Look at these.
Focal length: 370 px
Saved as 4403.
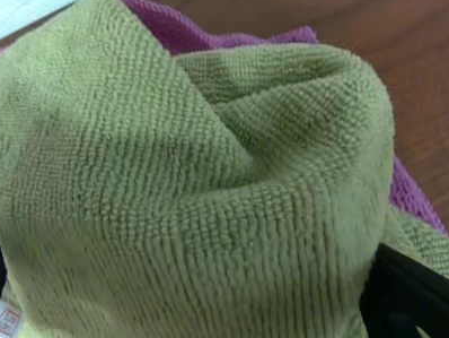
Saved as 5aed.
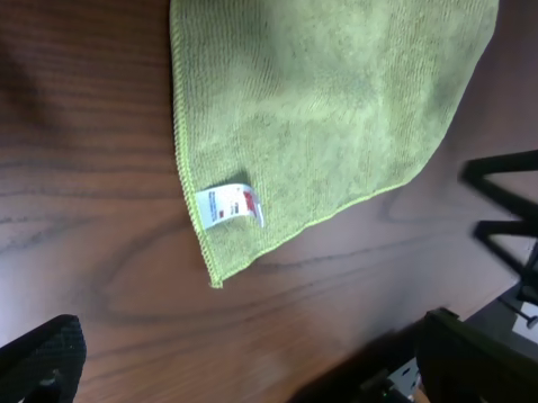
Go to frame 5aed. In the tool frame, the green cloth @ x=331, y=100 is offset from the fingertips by 5 cm right, 3 cm up and 15 cm forward.
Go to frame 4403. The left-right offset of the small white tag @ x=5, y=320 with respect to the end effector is 6 cm left.
